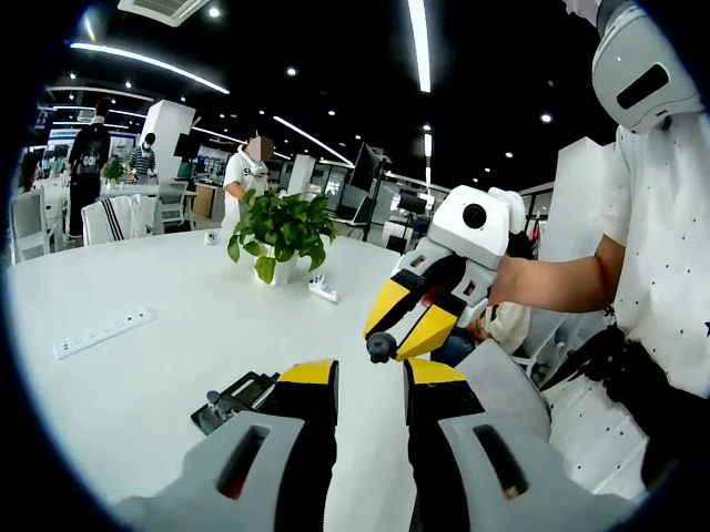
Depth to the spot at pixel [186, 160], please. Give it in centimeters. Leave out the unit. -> 223
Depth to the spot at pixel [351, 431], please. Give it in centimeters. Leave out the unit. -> 27
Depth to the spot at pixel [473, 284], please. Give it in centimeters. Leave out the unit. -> 19
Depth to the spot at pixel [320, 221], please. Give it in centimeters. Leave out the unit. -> 65
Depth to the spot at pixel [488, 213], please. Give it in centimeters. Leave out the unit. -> 19
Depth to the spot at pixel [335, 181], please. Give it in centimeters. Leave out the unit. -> 505
